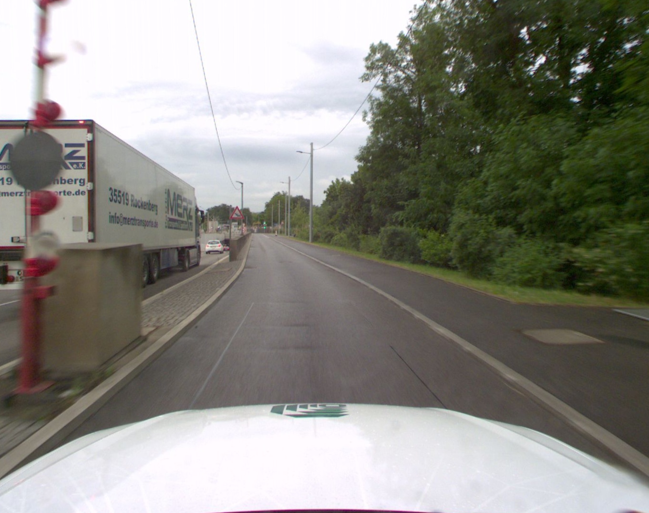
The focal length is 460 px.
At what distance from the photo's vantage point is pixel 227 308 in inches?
377

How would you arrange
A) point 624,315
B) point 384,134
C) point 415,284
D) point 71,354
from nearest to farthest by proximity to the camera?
point 71,354 → point 624,315 → point 415,284 → point 384,134

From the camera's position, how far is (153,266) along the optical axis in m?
15.1

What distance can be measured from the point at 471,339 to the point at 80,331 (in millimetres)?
4870

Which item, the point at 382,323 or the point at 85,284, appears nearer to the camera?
the point at 85,284

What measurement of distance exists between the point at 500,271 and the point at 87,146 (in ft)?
37.9

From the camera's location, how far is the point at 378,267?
1851 cm

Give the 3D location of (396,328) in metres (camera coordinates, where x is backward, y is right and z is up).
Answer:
(-7.48, 1.12, -1.11)

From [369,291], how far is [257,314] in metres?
3.93

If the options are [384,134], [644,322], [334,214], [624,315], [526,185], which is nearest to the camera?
[644,322]

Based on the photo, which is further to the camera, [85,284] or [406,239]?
[406,239]

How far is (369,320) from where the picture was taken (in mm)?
8156

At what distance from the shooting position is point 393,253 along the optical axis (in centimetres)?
2297

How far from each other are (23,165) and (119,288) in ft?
5.56

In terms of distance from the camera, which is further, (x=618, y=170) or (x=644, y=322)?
(x=618, y=170)

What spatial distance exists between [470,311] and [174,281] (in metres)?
11.1

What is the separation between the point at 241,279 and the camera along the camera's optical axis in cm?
1515

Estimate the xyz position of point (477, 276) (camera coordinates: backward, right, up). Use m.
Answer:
(-15.34, 4.91, -0.61)

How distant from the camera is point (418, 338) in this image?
22.4ft

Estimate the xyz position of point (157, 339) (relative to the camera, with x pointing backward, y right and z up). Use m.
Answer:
(-6.42, -2.34, -1.12)

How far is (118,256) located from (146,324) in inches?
95.9

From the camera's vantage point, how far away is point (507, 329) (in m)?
6.99

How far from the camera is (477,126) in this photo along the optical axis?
28.7 m
